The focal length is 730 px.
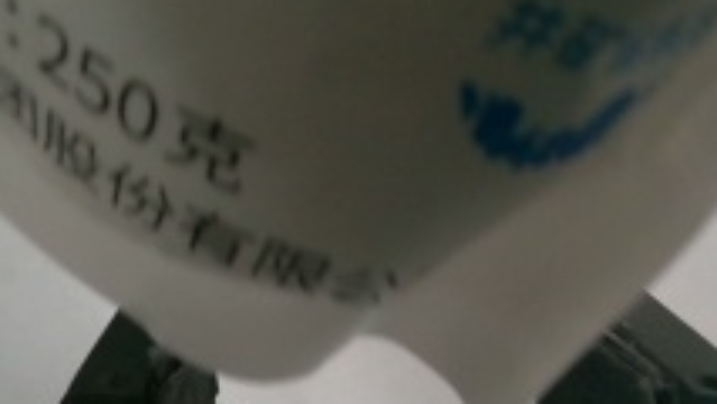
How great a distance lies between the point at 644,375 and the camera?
7.5 cm

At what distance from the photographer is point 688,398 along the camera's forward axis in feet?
0.23

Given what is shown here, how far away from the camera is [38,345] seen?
0.16 metres

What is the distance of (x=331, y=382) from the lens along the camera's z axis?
16.0 cm

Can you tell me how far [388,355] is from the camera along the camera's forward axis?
0.545 ft

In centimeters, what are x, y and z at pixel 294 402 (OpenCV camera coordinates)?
(-1.4, 4.4, 15.5)

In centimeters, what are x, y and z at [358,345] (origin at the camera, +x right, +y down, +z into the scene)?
(0.0, 3.3, 16.8)

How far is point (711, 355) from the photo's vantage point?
7.6cm

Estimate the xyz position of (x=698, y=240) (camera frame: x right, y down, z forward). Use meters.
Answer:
(0.091, 0.011, 0.201)

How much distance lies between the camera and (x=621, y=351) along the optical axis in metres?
0.08

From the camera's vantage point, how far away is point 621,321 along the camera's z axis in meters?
0.08

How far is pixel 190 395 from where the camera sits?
79 mm
